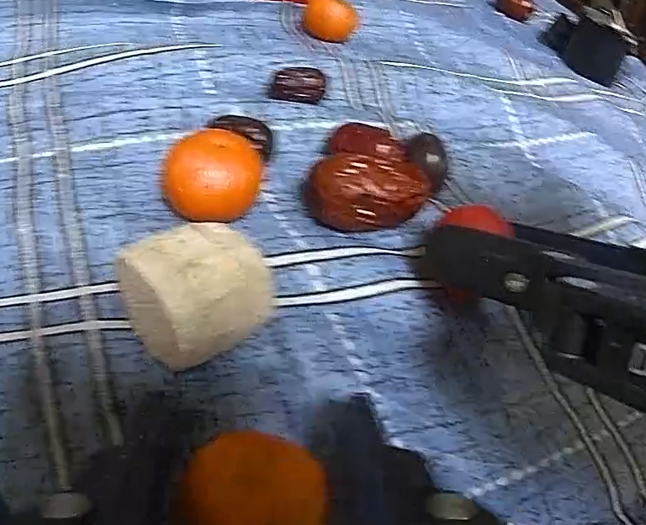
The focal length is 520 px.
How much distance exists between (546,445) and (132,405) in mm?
123

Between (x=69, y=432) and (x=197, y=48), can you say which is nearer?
(x=69, y=432)

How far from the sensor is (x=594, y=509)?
13.2cm

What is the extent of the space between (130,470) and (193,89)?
17.7cm

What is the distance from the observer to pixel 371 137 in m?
0.197

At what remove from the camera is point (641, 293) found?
0.083 m

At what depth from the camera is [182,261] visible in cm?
12.0

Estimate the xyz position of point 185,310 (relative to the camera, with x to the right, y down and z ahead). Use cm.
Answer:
(-3.1, 1.1, 11.5)

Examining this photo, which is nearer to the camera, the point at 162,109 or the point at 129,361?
the point at 129,361

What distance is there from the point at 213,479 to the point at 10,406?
0.194 feet

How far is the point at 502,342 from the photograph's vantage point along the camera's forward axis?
168mm

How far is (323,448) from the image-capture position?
127 mm

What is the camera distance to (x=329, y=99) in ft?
0.788

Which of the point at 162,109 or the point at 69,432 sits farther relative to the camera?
the point at 162,109

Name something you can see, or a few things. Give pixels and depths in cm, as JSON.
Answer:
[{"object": "mandarin", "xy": [254, 509], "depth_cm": 9.4}, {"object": "blue cloth", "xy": [94, 84], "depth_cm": 20.5}]

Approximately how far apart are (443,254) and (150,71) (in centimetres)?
15.8

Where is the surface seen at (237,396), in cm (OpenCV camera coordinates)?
(-2.2, 3.5, 13.1)

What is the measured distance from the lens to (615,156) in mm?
265
